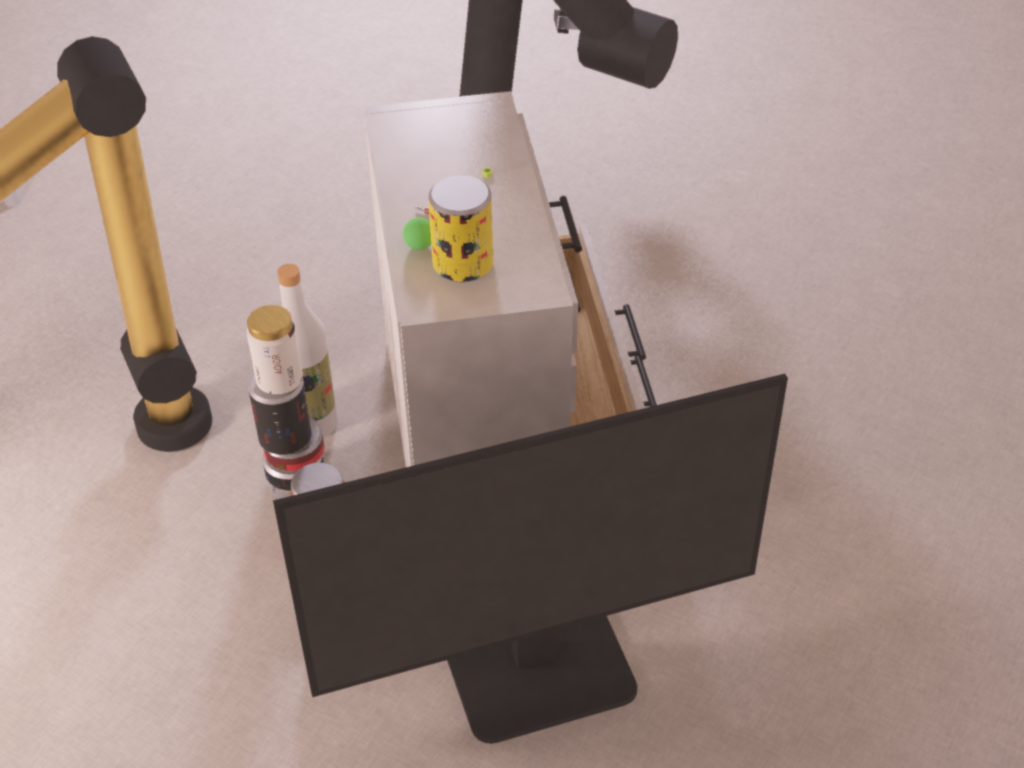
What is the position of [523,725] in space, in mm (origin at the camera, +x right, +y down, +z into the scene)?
(14, 425, 1836)

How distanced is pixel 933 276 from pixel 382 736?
1.213 metres

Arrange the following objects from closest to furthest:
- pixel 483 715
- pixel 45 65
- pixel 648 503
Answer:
1. pixel 648 503
2. pixel 483 715
3. pixel 45 65

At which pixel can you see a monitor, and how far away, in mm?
(531, 554), 1720 mm

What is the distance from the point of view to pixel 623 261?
2471 millimetres

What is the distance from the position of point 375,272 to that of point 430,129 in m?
0.506

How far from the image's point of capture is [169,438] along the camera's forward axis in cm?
215.7

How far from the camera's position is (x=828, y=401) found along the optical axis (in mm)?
2236

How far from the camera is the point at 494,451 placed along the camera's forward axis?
1.574 meters

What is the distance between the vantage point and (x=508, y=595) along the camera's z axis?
5.778 ft

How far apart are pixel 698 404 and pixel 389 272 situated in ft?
1.378

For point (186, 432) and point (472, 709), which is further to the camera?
point (186, 432)

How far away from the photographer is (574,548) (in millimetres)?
1738

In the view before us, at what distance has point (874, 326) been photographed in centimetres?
235.1

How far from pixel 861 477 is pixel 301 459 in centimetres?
80.1

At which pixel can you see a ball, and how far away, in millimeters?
(417, 233), 1788 millimeters

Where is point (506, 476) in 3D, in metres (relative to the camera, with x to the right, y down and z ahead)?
(-0.006, 0.101, 1.608)

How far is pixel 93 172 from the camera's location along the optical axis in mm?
1865

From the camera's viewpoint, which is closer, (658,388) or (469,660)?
(469,660)
